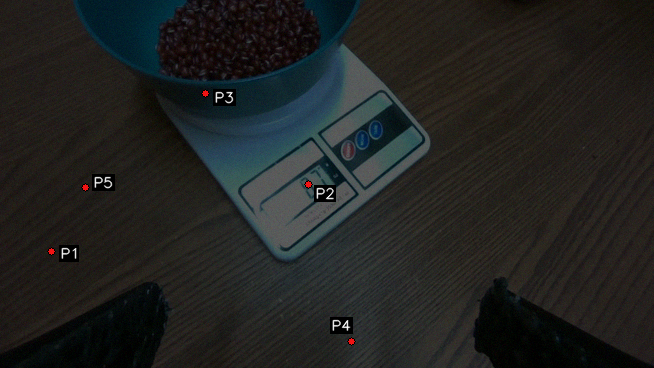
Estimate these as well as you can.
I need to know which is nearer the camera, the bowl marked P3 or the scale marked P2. the bowl
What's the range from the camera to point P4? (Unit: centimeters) about 22.0 cm
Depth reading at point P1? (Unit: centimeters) about 22.8 cm
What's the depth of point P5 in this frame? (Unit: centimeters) about 24.6 cm
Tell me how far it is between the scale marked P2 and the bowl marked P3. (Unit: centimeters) about 9.4 cm
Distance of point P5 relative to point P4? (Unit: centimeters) about 22.3 cm
